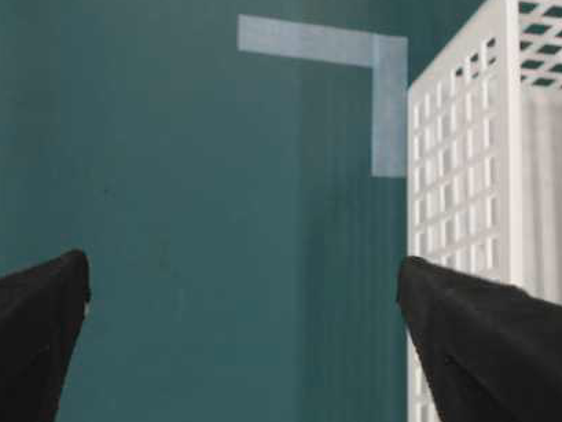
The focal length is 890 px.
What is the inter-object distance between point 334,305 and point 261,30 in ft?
0.446

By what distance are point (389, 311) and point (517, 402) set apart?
12.18 inches

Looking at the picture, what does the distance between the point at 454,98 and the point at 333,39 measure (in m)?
0.083

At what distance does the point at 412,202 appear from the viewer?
17.00 inches

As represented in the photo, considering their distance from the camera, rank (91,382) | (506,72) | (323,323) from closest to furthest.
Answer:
(506,72)
(91,382)
(323,323)

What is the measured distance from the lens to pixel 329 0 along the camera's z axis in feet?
1.460

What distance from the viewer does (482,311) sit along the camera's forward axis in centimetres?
12.3

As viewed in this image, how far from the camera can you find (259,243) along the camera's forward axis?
1.357 feet

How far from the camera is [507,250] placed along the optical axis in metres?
0.314

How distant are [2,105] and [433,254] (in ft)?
0.665

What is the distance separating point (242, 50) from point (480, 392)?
12.53 inches

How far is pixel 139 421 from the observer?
385 mm

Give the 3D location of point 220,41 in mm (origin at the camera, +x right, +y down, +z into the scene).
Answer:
(-29, -80, 426)

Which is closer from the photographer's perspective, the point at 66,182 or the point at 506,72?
the point at 506,72

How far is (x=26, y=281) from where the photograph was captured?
0.131 metres

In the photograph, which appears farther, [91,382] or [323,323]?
[323,323]

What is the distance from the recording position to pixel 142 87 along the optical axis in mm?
412

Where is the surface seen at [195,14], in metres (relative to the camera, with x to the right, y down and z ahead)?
(-0.040, -0.093, 0.426)

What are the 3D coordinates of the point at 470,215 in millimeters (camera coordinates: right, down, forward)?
(74, 2, 356)

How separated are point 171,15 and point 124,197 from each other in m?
0.090

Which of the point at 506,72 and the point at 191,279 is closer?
the point at 506,72

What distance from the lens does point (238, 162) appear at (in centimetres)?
41.8

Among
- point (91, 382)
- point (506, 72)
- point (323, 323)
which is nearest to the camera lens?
point (506, 72)
